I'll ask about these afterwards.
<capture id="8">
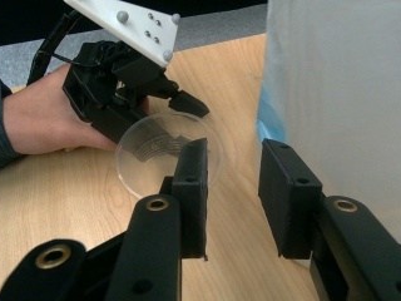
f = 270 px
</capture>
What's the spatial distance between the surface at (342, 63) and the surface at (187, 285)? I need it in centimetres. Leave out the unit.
19.8
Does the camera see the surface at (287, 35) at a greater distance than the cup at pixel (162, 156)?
no
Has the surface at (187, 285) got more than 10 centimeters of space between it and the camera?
yes
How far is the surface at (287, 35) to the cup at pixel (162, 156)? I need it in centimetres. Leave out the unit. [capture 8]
14.1
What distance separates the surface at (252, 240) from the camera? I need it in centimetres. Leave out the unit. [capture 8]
23.9
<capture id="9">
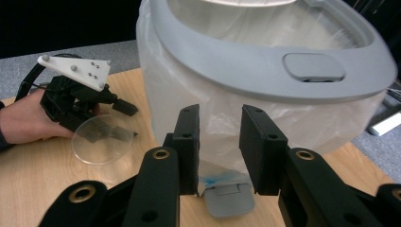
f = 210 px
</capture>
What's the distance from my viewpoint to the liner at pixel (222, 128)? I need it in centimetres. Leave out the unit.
12.8
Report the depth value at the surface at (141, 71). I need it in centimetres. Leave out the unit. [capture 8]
19.6
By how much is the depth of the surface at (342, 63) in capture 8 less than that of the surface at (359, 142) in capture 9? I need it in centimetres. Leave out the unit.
113.5
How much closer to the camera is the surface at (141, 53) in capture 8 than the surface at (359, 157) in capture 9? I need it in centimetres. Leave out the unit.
21.3
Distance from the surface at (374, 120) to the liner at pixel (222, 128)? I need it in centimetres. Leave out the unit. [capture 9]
167.0
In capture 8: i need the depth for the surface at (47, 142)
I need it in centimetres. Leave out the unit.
22.7
